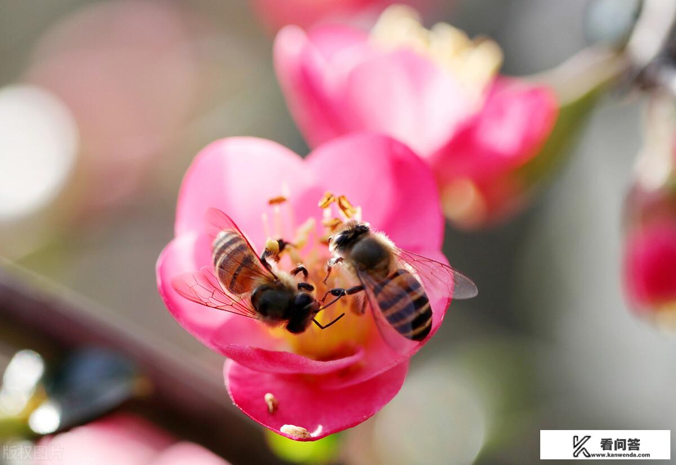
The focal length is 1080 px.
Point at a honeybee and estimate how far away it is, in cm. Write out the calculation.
Pixel: (249, 281)
Edges: (212, 261), (328, 326)
Apparent size = √((328 - 212)² + (326 - 261)²) = 133 px
True size ≈ 1.2 cm
Depth = focal length × true size / apparent size = 1080 × 1.2 / 133 = 9.7 cm
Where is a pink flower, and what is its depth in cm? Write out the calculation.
Pixel: (314, 355)
Edges: (303, 160), (303, 438)
Apparent size = 438 - 160 = 278 px
True size ≈ 2.7 cm
Depth = focal length × true size / apparent size = 1080 × 2.7 / 278 = 10.5 cm
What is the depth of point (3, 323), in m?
0.099
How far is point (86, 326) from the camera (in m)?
0.102
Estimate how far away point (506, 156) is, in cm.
12.7
